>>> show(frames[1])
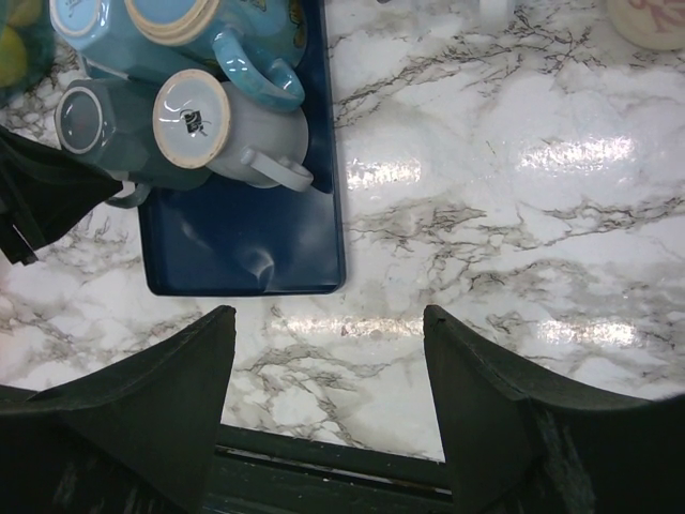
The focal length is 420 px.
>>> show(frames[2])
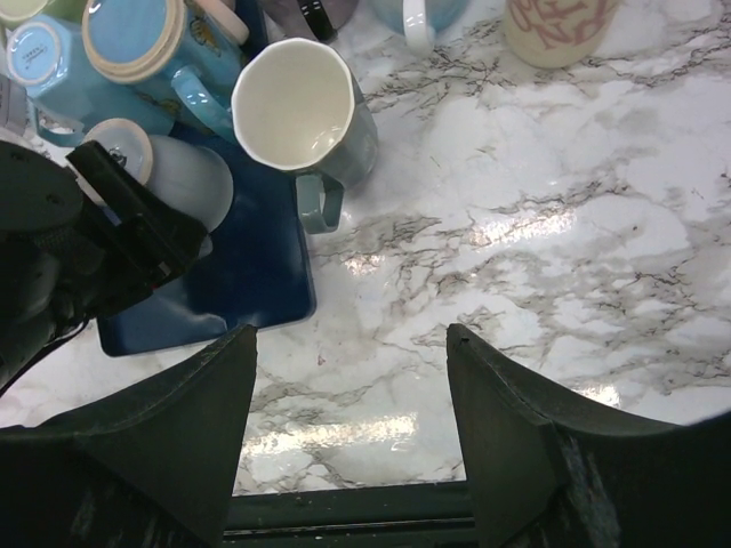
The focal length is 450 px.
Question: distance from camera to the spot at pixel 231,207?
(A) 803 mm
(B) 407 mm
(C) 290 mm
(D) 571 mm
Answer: B

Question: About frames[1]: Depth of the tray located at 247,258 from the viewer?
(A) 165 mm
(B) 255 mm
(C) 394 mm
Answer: C

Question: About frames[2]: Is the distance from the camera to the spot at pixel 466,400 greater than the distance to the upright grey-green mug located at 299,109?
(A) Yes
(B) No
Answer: B

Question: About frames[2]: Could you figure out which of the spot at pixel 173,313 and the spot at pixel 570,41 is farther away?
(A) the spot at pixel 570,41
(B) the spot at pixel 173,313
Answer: B

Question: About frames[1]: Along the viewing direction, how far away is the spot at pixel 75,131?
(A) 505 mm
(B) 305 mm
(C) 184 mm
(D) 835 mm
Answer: B

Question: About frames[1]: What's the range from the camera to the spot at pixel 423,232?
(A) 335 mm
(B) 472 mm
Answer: A

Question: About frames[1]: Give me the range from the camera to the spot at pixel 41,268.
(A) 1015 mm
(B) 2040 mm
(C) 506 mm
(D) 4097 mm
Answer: C

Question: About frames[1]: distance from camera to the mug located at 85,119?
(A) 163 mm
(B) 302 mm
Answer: B

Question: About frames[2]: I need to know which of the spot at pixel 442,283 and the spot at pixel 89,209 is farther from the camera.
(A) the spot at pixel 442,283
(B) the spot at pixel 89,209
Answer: A

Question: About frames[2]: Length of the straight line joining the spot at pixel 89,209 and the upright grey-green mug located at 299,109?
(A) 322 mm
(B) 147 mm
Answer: B

